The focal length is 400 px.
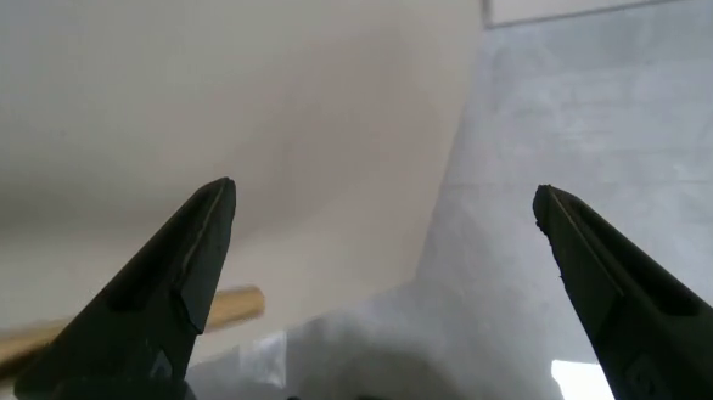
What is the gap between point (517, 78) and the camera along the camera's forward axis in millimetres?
653

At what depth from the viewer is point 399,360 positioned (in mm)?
694

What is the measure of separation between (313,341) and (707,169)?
0.692m

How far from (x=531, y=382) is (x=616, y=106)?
0.448m

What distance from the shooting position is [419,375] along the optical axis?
681 millimetres

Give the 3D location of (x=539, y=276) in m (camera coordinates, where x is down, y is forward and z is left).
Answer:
(0.123, 0.633, -0.294)

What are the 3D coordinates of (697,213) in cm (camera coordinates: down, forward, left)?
(2.0, 57.0, -49.7)

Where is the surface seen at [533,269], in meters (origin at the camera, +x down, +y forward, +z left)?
(0.112, 0.638, -0.286)

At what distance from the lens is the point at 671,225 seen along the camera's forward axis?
580mm

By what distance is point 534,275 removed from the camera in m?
0.636

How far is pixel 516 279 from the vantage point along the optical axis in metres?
0.645

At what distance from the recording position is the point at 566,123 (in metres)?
0.626

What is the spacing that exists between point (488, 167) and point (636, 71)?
0.839 feet

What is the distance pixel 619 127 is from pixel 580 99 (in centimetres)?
7.1

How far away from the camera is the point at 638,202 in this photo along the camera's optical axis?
597mm

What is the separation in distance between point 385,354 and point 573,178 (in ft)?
1.426

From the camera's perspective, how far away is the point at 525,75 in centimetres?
65.0

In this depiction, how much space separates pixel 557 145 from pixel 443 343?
0.377 metres
